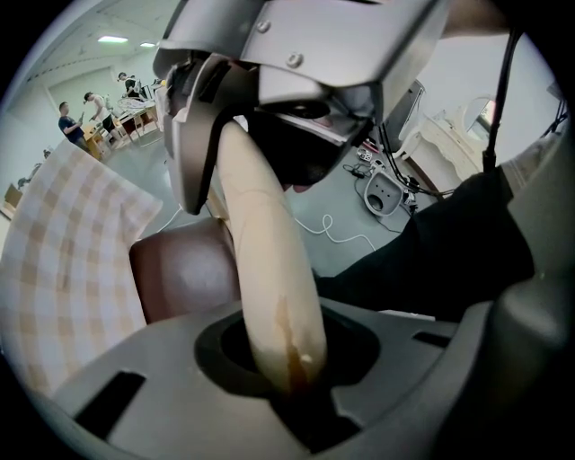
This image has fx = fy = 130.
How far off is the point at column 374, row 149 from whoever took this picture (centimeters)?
130.4 cm
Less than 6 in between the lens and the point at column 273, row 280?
yes
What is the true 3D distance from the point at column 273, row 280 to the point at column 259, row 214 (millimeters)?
35 mm
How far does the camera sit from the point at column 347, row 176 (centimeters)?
110.0 cm
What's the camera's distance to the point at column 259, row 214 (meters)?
0.072 m
